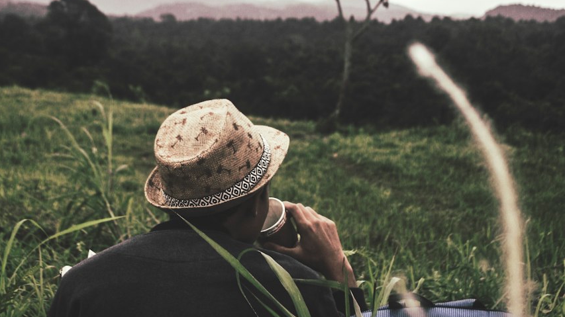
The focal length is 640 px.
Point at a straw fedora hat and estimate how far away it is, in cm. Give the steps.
Pixel: (212, 157)
Endpoints: (147, 178), (285, 134)
Size in pixels = sqrt((285 - 147)**2 + (178 - 134)**2) = 145 px
Physical size ~ 26.6 cm
Distance = focal length * physical size / size in pixels = 640 * 26.6 / 145 = 117.4 cm
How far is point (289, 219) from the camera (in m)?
1.388
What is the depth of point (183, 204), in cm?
115.1
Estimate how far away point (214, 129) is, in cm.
117.5
